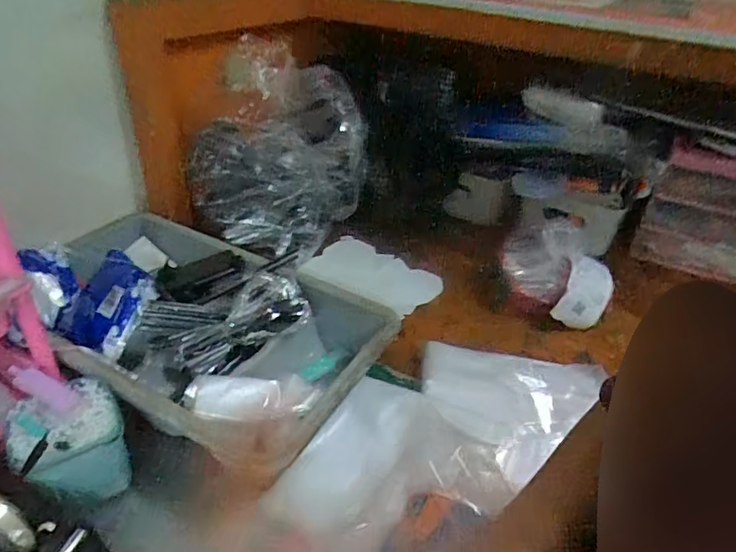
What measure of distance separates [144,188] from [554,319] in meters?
0.717

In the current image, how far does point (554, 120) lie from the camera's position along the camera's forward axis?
100.8cm

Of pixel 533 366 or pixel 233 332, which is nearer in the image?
pixel 233 332

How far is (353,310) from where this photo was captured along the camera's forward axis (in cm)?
70.3

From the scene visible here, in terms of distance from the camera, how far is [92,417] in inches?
20.63

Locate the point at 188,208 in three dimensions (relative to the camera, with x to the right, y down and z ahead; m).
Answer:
(-0.303, -0.114, 0.869)

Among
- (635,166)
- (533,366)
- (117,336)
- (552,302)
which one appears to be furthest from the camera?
(635,166)

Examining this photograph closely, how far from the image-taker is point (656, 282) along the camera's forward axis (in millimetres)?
1000

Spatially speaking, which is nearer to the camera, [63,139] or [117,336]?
[117,336]

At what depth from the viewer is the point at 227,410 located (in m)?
0.559

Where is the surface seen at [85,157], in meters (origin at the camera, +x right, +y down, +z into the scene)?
(-0.508, -0.213, 0.927)

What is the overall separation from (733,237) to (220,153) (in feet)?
3.015

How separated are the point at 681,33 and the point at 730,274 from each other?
455 millimetres

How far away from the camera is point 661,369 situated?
2.671ft

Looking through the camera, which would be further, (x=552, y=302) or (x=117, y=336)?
(x=552, y=302)

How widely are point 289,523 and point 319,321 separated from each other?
0.258 m

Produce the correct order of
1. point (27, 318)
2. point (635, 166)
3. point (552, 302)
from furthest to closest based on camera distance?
point (635, 166) > point (552, 302) > point (27, 318)

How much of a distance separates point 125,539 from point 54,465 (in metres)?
0.100

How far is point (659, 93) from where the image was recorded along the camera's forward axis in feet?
2.685

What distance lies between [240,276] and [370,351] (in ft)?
0.816

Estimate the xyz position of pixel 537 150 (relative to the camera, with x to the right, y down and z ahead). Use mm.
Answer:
(328, -242, 996)

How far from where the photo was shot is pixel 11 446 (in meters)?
0.489

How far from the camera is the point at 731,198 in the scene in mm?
913
